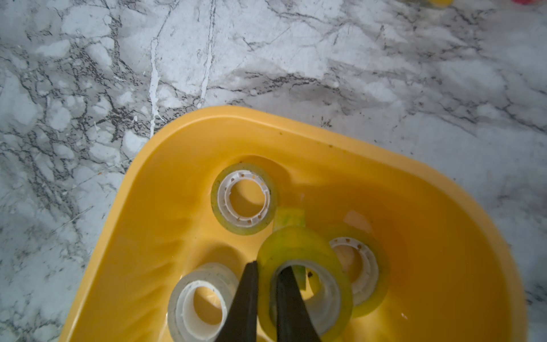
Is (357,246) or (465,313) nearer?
(465,313)

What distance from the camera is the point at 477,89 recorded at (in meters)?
0.14

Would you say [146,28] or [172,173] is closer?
[172,173]

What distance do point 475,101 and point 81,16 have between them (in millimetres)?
361

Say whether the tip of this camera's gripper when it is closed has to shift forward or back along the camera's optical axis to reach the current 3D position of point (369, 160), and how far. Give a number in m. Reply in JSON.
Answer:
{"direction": "back", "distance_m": 0.021}

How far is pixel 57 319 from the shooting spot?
0.15 metres

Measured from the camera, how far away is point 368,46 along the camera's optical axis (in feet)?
0.51

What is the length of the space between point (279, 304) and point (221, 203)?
0.07 m

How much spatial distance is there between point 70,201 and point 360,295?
0.778 feet

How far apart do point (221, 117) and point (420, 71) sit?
0.519 feet

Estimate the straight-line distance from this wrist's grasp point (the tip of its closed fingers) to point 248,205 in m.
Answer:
0.05

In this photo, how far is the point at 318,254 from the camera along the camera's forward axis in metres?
0.08

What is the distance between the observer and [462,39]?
5.67 inches

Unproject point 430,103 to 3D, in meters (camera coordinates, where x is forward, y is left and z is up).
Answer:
(0.142, -0.121, 0.044)

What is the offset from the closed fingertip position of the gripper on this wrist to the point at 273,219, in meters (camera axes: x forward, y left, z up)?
(0.036, -0.003, 0.018)

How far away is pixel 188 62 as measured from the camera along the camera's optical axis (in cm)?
17.2

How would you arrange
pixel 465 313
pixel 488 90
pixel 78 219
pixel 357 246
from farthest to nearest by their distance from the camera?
pixel 78 219 > pixel 488 90 > pixel 357 246 > pixel 465 313

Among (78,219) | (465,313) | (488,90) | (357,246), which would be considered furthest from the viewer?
(78,219)

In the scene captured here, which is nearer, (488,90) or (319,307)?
(319,307)

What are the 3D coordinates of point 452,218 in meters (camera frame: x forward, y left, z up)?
(0.077, -0.074, -0.019)

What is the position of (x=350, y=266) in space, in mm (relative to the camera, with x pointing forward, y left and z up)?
(123, -54, -59)

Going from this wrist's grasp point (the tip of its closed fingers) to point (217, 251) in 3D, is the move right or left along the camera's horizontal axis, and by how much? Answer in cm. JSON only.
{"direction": "left", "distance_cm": 3.6}

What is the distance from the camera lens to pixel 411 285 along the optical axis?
4.15 inches

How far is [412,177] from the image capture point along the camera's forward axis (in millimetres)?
73

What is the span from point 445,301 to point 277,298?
7.7 cm

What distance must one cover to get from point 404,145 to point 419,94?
0.04 metres

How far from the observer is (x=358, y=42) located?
155 mm
